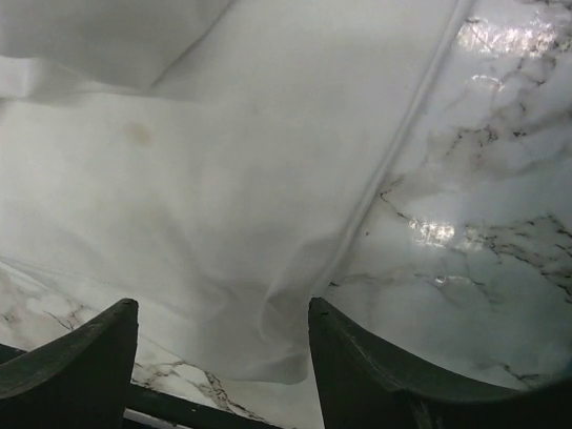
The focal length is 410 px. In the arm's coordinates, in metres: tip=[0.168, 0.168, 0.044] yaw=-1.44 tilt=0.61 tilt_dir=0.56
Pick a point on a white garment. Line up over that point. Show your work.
White garment: pixel (206, 195)
Going straight down, the gripper lands at: (243, 278)
Offset right in the picture ≈ -0.014 m
Offset up in the picture ≈ 0.036 m
Picture right, in the arm's axes = (cos(yaw), sin(yaw)) = (cos(-1.44), sin(-1.44)) = (0.130, -0.991)
Picture up, in the arm's axes = (-sin(yaw), cos(yaw)) = (0.991, 0.130)
Move = offset right × picture right + offset up × picture up = -0.014 × (0.130, -0.991) + 0.036 × (0.991, 0.130) = (0.034, 0.019) m
Target = tip + move = (0.168, 0.168) + (0.034, 0.019) = (0.202, 0.187) m
Distance to move = √(0.034² + 0.019²) = 0.039 m
Lined up before moving (within 0.02 m)? 0.039 ≥ 0.02, so no
